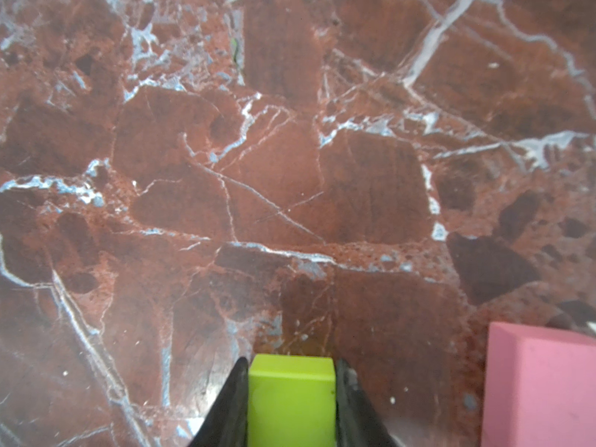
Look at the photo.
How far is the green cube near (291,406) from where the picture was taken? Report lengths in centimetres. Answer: Seen from the camera, the green cube near (291,406) lies at a depth of 8.2 centimetres.
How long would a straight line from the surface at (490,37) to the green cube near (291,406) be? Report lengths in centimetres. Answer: The straight-line distance between the surface at (490,37) and the green cube near (291,406) is 14.4 centimetres.
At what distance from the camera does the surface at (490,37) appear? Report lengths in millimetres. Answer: From the lens, the surface at (490,37) is about 99 millimetres away.
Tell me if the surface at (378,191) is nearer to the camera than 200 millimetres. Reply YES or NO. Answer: YES
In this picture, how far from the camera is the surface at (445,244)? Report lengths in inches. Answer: The camera is separated from the surface at (445,244) by 3.8 inches.
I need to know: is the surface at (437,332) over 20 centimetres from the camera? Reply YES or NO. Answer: NO
